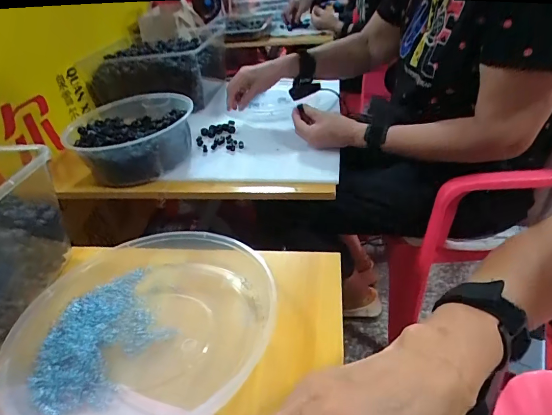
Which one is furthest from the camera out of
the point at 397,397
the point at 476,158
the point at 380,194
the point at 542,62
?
the point at 380,194

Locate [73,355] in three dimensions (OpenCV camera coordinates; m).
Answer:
(-0.178, 0.130, 0.334)

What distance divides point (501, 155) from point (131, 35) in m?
1.006

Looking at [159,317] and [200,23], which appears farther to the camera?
[200,23]

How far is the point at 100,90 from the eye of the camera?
94.3 centimetres

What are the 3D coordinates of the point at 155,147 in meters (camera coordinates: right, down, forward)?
(-0.208, -0.103, 0.653)

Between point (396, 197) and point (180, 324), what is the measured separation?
471mm

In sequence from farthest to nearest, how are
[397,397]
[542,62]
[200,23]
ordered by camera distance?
[200,23], [542,62], [397,397]

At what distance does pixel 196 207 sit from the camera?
737mm

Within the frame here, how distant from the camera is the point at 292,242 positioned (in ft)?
2.643

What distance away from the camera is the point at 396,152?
0.651 m

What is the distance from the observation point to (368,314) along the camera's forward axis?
969 mm

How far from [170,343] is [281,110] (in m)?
0.629

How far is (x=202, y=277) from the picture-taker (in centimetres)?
42.8

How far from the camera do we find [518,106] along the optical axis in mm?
523

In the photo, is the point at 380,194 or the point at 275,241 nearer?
the point at 380,194

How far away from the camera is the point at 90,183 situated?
80.1 centimetres

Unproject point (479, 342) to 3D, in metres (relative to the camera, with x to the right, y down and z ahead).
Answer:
(0.124, 0.082, 0.231)

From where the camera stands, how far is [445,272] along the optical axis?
42.39 inches

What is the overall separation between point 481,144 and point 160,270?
1.599 ft

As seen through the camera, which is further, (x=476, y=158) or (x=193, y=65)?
(x=193, y=65)

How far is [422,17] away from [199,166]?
46.8 cm

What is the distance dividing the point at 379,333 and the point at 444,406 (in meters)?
0.809
